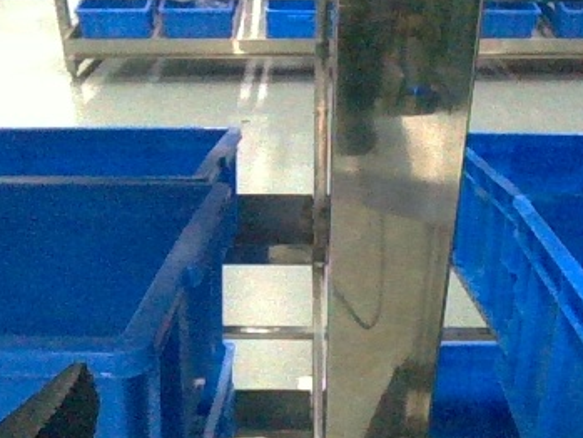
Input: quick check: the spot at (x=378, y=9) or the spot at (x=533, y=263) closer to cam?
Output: spot at (x=378, y=9)
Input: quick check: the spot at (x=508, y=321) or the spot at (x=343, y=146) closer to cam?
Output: spot at (x=343, y=146)
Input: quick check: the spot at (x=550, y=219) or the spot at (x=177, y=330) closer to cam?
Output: spot at (x=177, y=330)
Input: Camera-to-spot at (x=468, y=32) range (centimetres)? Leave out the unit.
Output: 16.8
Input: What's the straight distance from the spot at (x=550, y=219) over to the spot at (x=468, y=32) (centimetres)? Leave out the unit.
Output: 43.7
